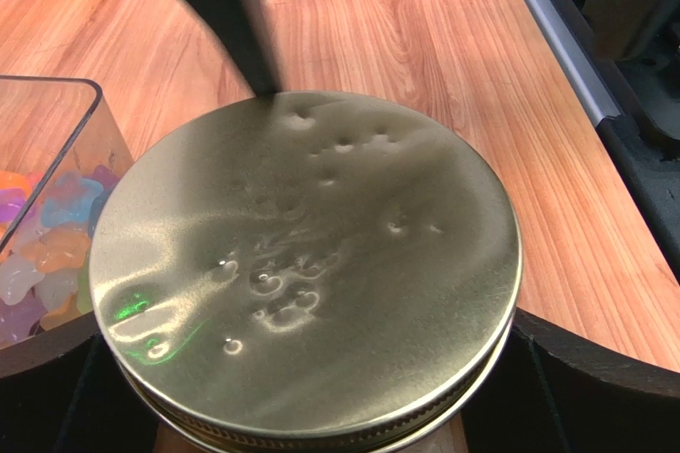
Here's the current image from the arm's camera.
side-to-side offset of the gold lid from fingertips
Answer in cm. Number only. Positive means right.
-0.1
